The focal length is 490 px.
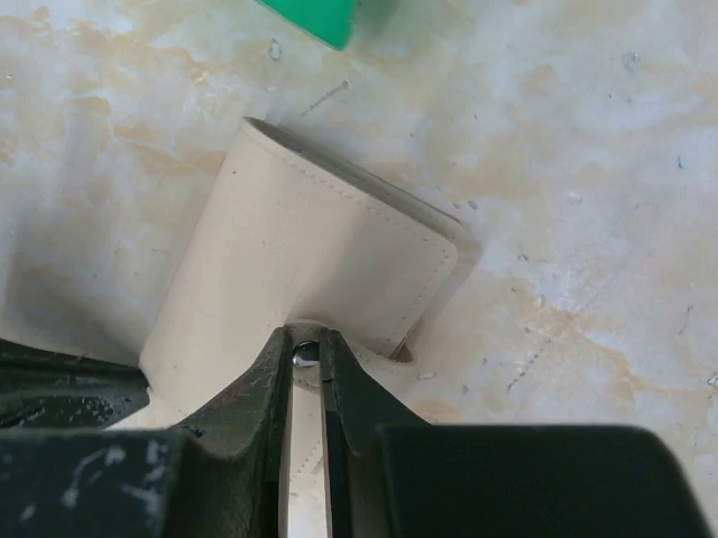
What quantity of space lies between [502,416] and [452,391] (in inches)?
0.70

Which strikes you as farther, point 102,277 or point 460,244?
point 102,277

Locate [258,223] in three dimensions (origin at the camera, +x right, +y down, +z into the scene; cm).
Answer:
(-3.2, -1.4, 15.2)

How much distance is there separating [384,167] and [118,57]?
98mm

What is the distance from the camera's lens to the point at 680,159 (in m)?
0.14

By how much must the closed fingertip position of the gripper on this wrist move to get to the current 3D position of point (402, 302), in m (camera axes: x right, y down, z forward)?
(0.028, -0.011, 0.003)

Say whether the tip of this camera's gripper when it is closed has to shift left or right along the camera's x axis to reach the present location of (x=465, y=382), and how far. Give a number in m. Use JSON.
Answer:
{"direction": "right", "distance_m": 0.049}

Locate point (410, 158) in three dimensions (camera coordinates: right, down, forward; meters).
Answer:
(0.015, -0.034, 0.150)

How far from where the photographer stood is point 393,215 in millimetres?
144

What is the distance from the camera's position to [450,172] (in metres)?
0.15

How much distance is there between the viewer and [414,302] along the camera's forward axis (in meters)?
0.15

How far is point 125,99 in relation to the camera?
6.35 inches

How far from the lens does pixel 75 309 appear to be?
0.18 meters

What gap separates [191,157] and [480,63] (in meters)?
0.10

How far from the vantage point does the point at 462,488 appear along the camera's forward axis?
32 mm

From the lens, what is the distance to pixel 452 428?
3.5cm

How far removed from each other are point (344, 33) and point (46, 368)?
0.452 feet

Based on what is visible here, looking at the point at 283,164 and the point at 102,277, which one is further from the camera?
the point at 102,277

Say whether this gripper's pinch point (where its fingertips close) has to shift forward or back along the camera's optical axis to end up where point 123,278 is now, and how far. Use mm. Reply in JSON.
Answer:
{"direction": "forward", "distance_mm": 28}

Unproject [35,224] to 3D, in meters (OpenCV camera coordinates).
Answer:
(-0.125, -0.017, 0.178)

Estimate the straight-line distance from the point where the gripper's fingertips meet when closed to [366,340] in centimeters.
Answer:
1.8

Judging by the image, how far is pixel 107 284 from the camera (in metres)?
0.18

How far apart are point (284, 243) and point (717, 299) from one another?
0.13 meters

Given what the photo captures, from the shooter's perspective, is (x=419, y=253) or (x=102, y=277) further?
(x=102, y=277)
